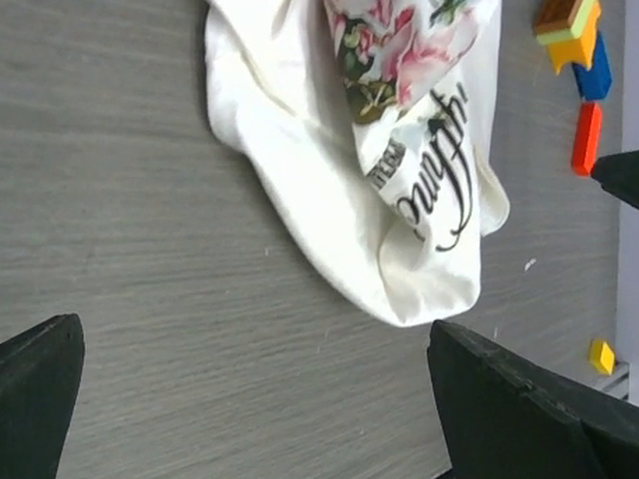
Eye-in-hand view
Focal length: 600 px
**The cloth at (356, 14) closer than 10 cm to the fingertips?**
no

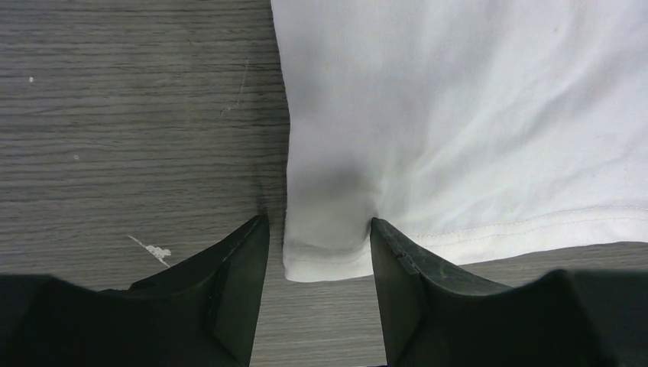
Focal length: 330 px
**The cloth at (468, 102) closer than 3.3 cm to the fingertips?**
no

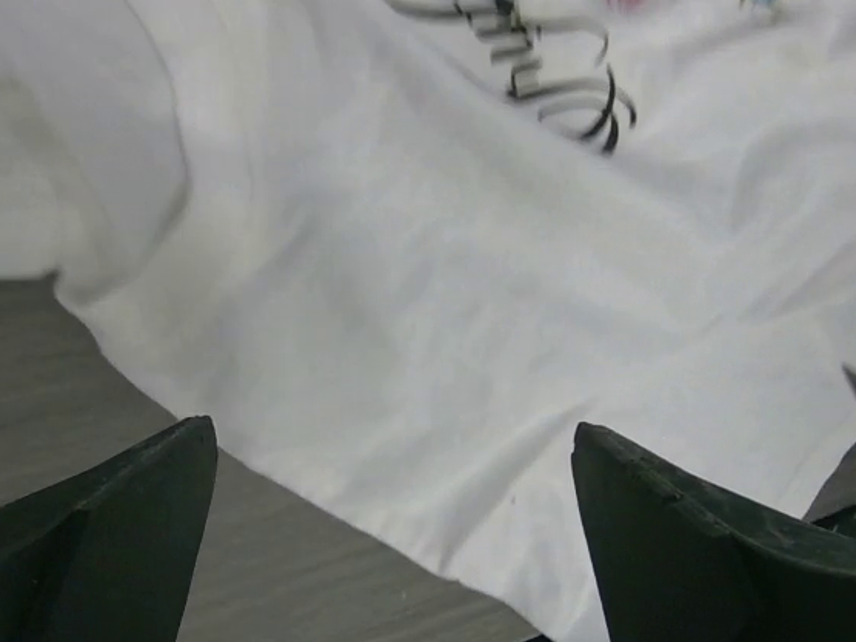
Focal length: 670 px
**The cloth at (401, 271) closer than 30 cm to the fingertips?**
yes

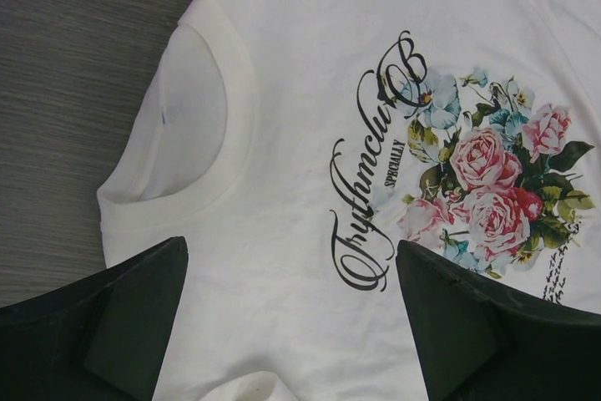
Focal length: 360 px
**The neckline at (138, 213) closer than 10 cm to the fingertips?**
no

